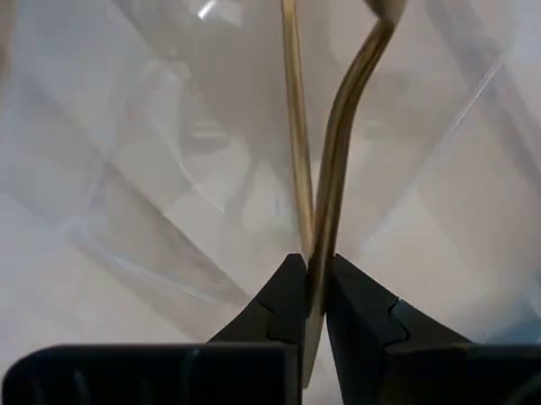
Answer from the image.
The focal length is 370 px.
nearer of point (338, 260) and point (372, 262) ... Point (338, 260)
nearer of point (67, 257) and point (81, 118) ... Point (81, 118)
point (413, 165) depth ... 5.8 in
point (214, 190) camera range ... 6.2 in
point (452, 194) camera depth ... 6.0 in
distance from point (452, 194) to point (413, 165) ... 0.9 in
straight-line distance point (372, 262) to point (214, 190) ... 3.1 in
